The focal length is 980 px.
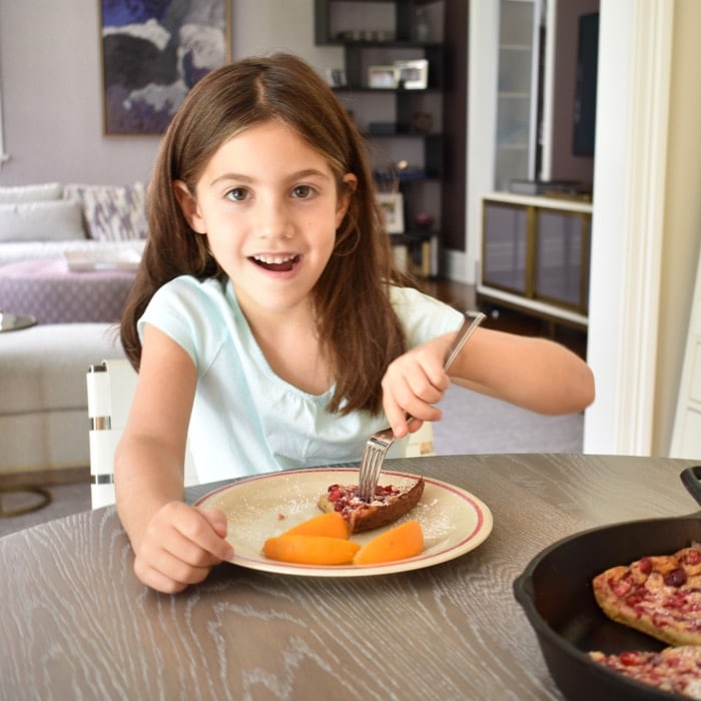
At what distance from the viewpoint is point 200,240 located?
55.2 inches

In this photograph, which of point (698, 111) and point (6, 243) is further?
point (6, 243)

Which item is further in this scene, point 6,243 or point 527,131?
point 527,131

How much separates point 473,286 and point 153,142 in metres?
2.62

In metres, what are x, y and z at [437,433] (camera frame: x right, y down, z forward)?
(0.34, 0.33, 3.88)

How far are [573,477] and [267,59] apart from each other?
67 centimetres

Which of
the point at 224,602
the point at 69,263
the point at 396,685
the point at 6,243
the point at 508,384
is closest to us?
the point at 396,685

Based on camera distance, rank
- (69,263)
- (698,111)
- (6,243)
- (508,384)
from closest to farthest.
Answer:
(508,384) < (698,111) < (69,263) < (6,243)

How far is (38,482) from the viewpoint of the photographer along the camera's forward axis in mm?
3260

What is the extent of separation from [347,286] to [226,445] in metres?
0.28

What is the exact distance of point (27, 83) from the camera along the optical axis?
692 cm

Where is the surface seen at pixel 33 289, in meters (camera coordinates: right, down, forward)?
(-1.32, -0.25, 4.11)

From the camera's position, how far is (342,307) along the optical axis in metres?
1.37

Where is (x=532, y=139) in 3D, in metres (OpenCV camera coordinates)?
(1.38, -1.60, 7.44)

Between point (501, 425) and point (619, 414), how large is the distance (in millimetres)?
1286

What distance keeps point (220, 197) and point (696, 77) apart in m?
1.76

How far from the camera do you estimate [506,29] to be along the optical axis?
285 inches

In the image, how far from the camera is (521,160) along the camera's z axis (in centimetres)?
756

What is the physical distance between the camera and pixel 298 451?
1318 millimetres

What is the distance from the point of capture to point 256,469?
1333 mm

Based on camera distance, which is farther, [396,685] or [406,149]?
[406,149]

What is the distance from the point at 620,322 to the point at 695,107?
0.58 metres

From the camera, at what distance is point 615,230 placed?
261 cm
